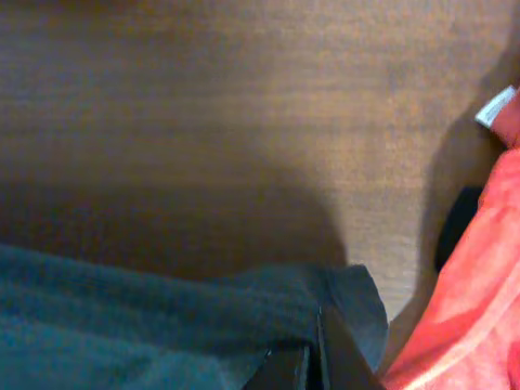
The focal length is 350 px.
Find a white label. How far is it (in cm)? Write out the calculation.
Location: (485, 117)
Opposite edges: (481, 123), (515, 89)
Span in the image = sqrt((515 - 481)^2 + (123 - 89)^2) = 48 px
Actual span ≈ 3.3 cm
Distance = focal length * actual span / span in the image = 350 * 3.3 / 48 = 24.1 cm
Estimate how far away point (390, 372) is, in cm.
22.7
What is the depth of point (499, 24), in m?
0.247
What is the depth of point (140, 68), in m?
0.259
